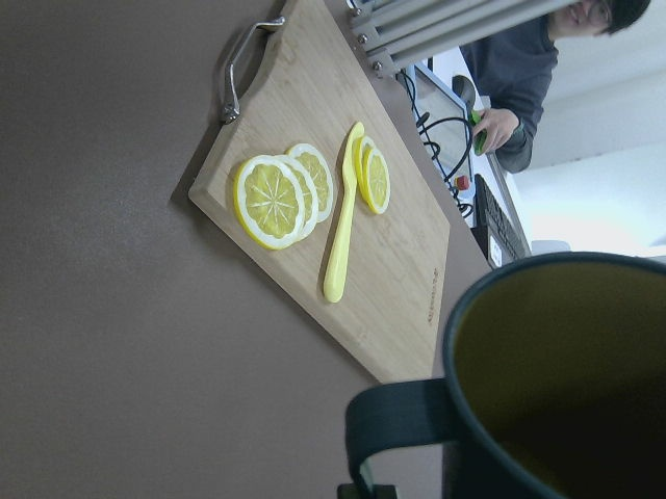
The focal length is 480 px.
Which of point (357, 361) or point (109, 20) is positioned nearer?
point (109, 20)

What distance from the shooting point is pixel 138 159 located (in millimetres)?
252

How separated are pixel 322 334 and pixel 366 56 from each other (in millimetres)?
290

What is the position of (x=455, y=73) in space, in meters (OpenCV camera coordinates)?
(0.291, -0.429, 1.158)

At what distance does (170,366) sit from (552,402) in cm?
18.2

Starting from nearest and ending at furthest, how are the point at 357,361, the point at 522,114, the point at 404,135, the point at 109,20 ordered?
the point at 109,20 → the point at 357,361 → the point at 404,135 → the point at 522,114

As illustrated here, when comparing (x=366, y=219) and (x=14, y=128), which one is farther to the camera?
(x=366, y=219)

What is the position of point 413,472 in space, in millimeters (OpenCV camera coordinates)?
(78, 216, 475)

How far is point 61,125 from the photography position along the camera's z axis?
219 millimetres

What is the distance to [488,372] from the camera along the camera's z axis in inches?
5.90

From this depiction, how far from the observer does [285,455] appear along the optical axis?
317 millimetres

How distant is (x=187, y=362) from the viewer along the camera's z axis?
0.260 meters

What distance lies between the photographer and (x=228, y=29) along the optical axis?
1.075ft

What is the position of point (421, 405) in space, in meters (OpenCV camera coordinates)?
(0.021, 0.036, 0.113)

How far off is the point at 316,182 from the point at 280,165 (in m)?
0.050

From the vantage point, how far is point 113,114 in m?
0.243

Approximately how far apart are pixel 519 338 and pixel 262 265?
0.652 feet

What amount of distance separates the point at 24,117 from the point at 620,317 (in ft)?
0.776

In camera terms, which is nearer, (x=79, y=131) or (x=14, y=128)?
(x=14, y=128)

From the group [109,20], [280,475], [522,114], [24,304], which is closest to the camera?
[24,304]

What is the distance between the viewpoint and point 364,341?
391mm

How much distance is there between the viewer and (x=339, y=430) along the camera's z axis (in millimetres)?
375

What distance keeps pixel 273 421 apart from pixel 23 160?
20.5 centimetres
